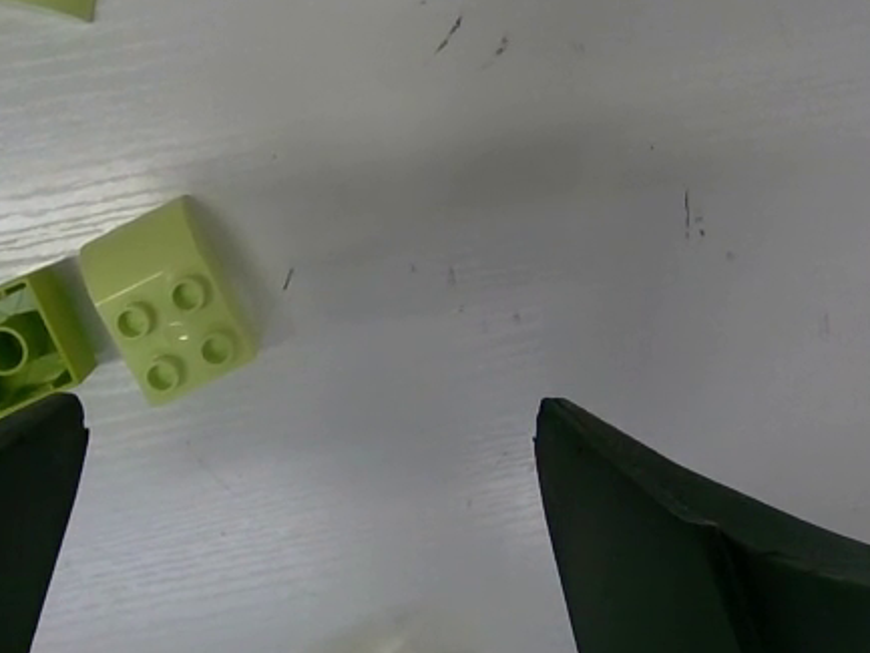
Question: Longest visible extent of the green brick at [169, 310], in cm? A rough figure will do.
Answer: 5

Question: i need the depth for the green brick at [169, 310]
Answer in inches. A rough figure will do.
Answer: 8

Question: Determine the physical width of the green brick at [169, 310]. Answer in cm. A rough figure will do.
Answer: 3

